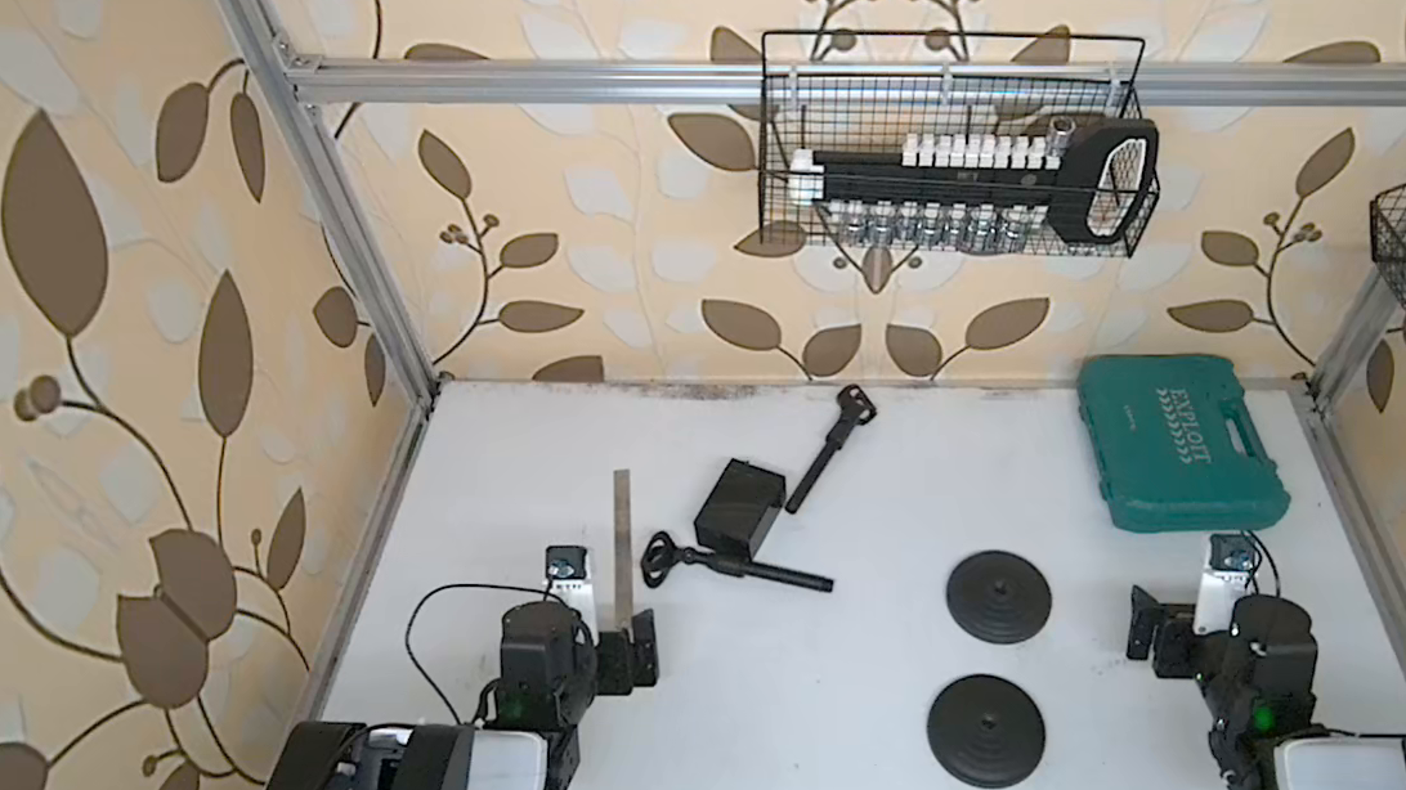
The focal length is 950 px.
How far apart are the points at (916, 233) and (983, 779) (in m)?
0.524
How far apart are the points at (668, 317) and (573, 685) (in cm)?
53.3
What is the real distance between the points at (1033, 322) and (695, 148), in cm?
46.6
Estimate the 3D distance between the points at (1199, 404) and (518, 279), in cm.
83.0
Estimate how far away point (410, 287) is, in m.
1.153
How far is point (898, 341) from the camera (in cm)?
121.3
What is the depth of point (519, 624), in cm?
74.4
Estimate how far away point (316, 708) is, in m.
0.992
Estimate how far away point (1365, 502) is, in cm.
117.2
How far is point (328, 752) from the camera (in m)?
0.498
